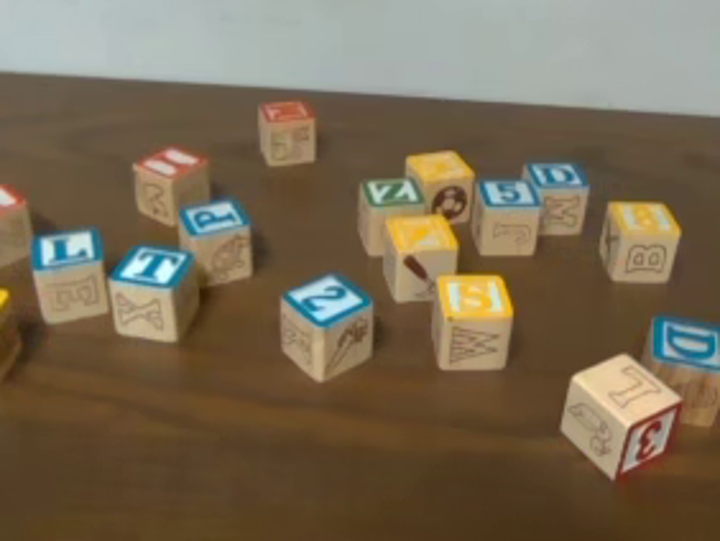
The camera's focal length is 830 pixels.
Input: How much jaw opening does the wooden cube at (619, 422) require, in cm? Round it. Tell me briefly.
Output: It's about 4 centimetres across.
